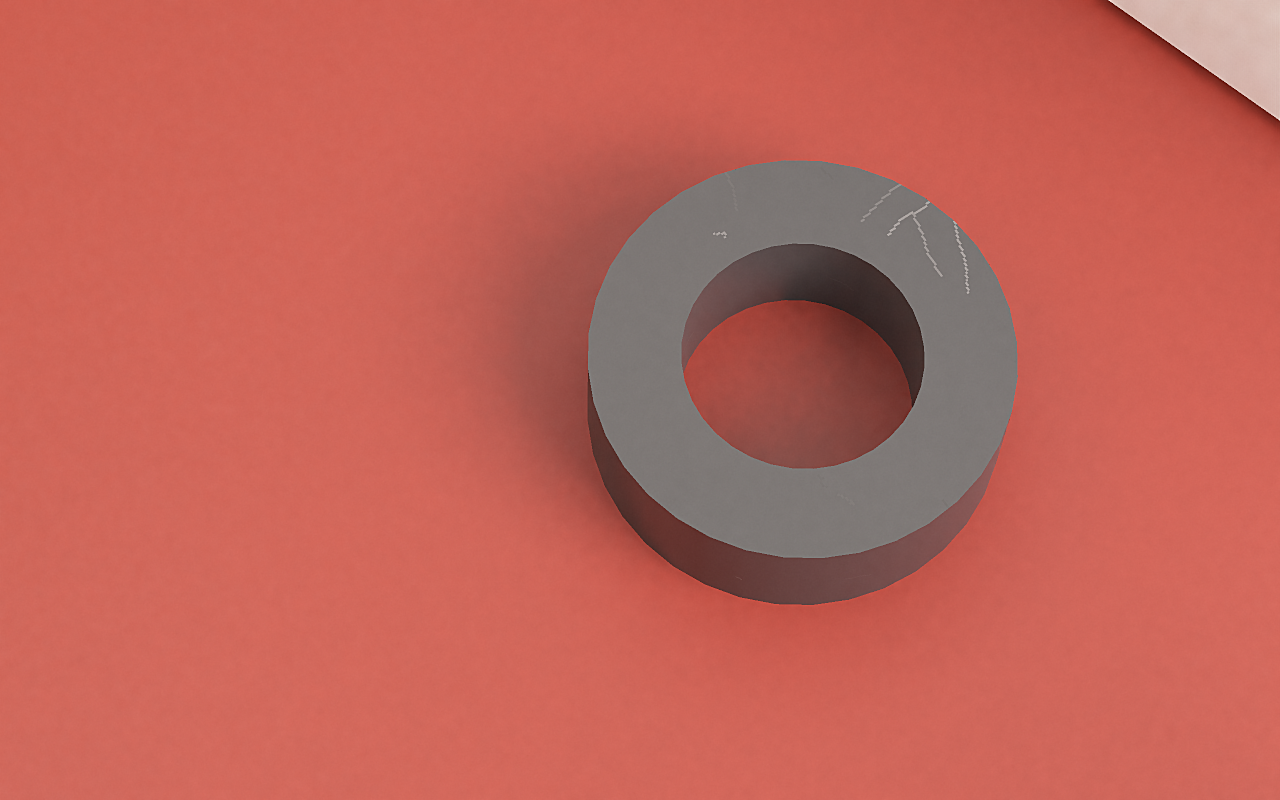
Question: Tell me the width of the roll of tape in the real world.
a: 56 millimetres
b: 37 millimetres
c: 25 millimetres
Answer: a

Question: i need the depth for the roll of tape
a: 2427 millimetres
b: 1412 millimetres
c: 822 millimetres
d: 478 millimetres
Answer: d

